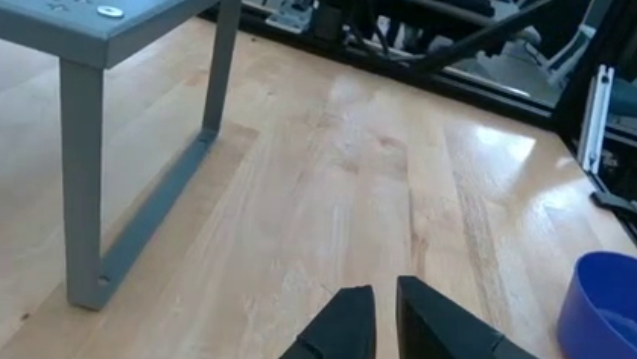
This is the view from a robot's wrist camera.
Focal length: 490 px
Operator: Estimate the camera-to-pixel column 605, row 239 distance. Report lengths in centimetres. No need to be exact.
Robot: 47 centimeters
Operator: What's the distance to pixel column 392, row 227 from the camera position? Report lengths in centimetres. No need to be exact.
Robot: 39 centimeters
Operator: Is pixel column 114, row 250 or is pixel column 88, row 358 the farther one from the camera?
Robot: pixel column 114, row 250
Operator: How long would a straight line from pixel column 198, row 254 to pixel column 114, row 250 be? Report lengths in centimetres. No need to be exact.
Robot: 5 centimeters
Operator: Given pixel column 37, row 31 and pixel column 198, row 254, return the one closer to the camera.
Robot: pixel column 37, row 31
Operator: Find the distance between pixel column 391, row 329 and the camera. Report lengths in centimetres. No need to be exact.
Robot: 31 centimeters
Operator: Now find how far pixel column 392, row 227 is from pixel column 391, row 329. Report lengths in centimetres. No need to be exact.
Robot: 10 centimeters
